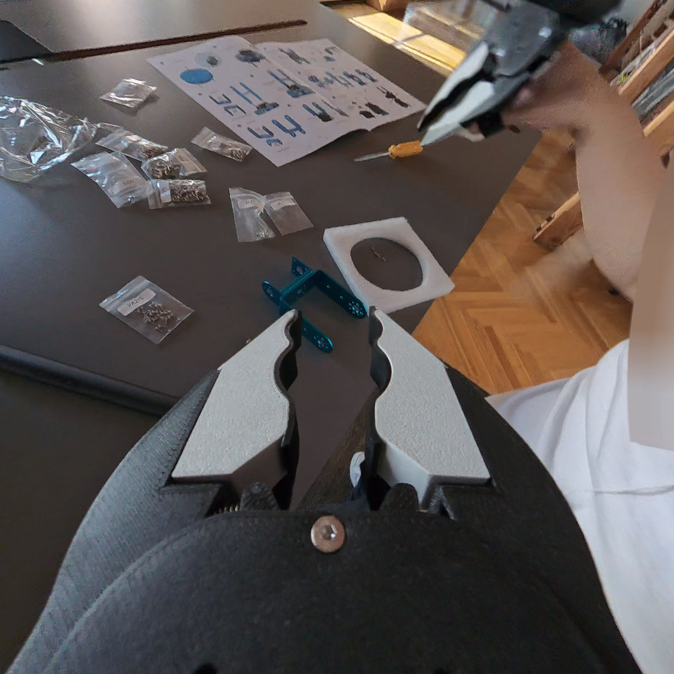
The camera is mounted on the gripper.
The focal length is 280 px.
### Now find how far the blue metal bracket at 335,289 is from the printed instruction sheet at 284,94. [cm]
The vector from the printed instruction sheet at 284,94 to the blue metal bracket at 335,289 has a length of 39 centimeters.

### I need to know if the blue metal bracket at 335,289 is closer than 60 centimeters to the camera. Return a boolean.
true

### camera to the printed instruction sheet at 284,94 longer than camera to the surface at 671,74? Return a boolean.
false

### Hey, which is nearer the camera, the surface at 167,247 or the surface at 206,28?
When the surface at 167,247 and the surface at 206,28 are compared by distance to the camera, the closer is the surface at 167,247.

### Tell me the distance between the surface at 173,148 and the surface at 167,247. [cm]
The distance separating the surface at 173,148 and the surface at 167,247 is roughly 16 centimeters.

### Is it the case that the surface at 647,494 lies farther from the camera than the surface at 533,376? Return a boolean.
false

### What's the distance to the surface at 15,87 from the camera position (cm)?
From the viewpoint of this photo, the surface at 15,87 is 33 centimeters away.

### How far is the surface at 647,494 away from the surface at 15,87 (cm)?
The direct distance between the surface at 647,494 and the surface at 15,87 works out to 69 centimeters.

